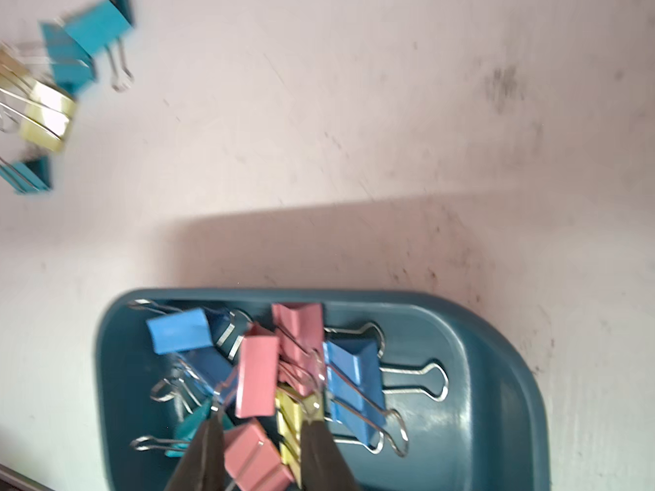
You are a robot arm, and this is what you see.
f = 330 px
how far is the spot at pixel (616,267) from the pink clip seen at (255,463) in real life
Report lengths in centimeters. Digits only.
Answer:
23.2
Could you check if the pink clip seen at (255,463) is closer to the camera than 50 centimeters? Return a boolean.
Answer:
true
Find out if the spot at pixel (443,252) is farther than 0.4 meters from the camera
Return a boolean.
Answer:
false
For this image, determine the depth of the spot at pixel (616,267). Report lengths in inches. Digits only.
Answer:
7.5
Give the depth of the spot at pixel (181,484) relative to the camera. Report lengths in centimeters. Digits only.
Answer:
6.4
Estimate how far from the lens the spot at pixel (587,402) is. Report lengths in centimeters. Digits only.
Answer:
19.5
